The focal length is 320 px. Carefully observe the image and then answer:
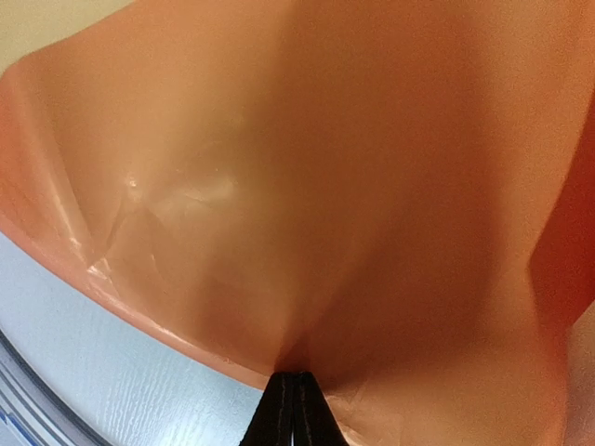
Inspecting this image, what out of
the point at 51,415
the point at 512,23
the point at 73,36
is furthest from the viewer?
the point at 51,415

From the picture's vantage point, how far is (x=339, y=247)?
89 millimetres

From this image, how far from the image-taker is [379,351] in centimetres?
8.8

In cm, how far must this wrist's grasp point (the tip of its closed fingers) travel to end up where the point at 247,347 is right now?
2.0

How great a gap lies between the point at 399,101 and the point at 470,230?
0.041 metres

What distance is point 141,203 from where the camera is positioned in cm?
10.1

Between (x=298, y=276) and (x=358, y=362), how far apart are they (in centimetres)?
3.2

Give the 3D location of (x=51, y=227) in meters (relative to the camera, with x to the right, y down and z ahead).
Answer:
(-0.106, 0.002, 0.115)

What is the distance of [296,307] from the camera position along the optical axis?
0.305ft

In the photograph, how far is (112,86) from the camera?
10.0cm

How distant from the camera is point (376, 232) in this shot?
0.284 ft

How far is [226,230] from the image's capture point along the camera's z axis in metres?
0.095

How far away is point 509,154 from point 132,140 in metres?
0.118

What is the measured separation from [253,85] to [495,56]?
0.071 m

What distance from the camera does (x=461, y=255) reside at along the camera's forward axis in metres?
0.080

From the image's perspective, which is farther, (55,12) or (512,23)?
(55,12)

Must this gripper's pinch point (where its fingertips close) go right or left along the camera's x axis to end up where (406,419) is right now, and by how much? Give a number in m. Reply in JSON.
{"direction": "right", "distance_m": 0.036}

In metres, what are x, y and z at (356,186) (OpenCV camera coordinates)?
(0.018, -0.010, 0.087)

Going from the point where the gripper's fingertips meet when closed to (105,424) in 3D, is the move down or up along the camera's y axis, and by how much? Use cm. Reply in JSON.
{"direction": "down", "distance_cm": 5.6}

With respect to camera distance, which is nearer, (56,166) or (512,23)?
(512,23)

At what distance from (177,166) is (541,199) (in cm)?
11.0

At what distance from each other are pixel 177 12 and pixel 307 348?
0.120 meters

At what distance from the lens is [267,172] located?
0.091 m

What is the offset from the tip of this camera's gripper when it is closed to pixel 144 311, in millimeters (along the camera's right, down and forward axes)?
(-56, -19, 12)

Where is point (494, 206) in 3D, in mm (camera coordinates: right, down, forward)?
(56, -5, 76)

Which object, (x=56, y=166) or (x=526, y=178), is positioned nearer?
(x=526, y=178)

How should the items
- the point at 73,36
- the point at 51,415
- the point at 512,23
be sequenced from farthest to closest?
the point at 51,415 → the point at 73,36 → the point at 512,23
